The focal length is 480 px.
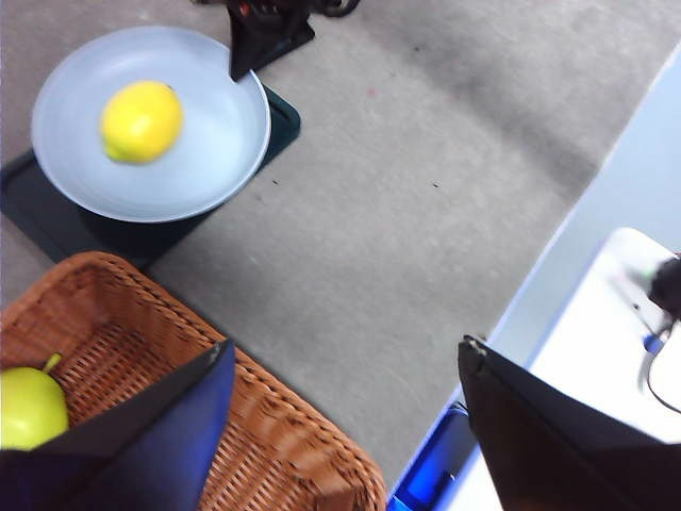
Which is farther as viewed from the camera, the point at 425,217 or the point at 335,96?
the point at 335,96

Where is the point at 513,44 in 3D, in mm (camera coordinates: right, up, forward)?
(204, 263, 602)

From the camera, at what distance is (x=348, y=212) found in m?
0.48

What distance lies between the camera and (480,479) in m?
0.08

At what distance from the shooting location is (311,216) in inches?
18.61

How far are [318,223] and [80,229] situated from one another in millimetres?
216

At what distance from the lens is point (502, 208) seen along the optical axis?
50.4 centimetres

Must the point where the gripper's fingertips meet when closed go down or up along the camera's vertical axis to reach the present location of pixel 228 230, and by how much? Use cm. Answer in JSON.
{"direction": "up", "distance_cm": 5.1}

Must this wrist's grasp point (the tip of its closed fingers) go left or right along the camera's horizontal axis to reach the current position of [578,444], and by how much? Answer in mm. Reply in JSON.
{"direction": "right", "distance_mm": 30}

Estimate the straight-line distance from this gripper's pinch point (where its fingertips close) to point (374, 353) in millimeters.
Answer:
300

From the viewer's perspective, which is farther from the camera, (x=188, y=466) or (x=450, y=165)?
(x=450, y=165)

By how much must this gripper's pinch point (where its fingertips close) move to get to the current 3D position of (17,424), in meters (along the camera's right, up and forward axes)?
(-0.208, -0.079, 0.172)

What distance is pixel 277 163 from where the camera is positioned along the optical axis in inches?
19.41

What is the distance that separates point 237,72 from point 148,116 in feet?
0.35

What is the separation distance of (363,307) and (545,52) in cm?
41.0

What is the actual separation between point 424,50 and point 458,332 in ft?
1.13

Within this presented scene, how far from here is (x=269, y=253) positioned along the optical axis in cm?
45.3

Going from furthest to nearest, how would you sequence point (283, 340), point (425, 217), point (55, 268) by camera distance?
1. point (425, 217)
2. point (283, 340)
3. point (55, 268)

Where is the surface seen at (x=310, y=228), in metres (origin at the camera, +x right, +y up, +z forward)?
(-0.037, 0.027, 0.468)

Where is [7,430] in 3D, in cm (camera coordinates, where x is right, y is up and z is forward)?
(-21.2, -10.9, 30.0)

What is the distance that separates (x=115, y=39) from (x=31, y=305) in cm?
28.5

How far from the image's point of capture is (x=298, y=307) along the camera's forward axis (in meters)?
0.43

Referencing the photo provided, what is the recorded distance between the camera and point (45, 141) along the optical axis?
0.43 m

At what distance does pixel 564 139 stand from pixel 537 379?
53.4 centimetres

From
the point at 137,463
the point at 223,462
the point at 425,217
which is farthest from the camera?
the point at 425,217

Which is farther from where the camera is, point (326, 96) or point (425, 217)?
point (326, 96)

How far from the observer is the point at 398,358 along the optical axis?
0.43m
